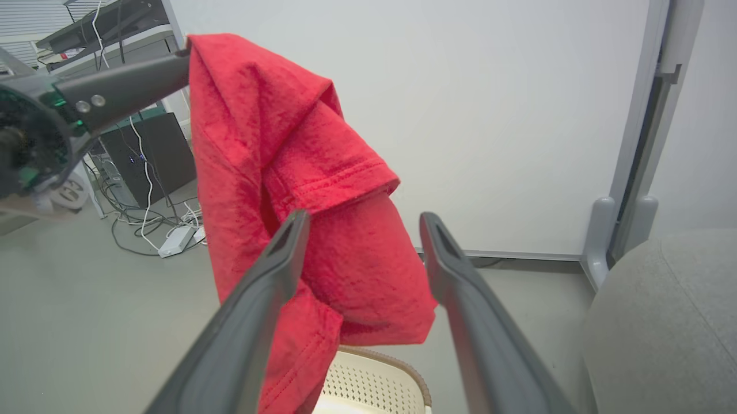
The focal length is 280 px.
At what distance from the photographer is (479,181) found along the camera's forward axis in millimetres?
657

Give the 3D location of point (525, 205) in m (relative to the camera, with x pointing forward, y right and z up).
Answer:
(0.657, 0.377, 0.000)

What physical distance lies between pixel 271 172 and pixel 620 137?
67.8 cm

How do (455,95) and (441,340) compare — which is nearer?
(455,95)

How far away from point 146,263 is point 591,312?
1452 millimetres

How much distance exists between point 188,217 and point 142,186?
0.492m

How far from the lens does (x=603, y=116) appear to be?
1.707 ft

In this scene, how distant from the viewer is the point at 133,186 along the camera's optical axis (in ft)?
5.141

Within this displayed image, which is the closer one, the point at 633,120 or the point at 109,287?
the point at 633,120

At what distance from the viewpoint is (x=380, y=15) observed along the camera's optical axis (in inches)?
21.34

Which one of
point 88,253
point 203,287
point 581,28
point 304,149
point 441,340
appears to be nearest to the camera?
point 304,149

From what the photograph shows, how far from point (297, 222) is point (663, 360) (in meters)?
0.385

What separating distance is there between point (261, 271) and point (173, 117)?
7.448 ft

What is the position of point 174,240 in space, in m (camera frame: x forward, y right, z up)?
(1.202, -0.833, -0.150)

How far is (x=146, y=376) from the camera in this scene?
672 millimetres

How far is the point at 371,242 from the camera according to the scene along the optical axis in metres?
0.157

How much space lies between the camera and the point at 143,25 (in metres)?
0.843

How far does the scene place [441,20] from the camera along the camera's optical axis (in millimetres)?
519

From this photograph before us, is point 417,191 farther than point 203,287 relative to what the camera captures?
No

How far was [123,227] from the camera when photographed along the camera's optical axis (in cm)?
148.4

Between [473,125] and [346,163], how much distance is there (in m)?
0.532

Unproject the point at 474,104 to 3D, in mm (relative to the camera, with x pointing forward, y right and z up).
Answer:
(577, 224, 209)

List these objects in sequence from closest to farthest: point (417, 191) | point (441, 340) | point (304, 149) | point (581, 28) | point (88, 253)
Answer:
point (304, 149) → point (581, 28) → point (441, 340) → point (417, 191) → point (88, 253)
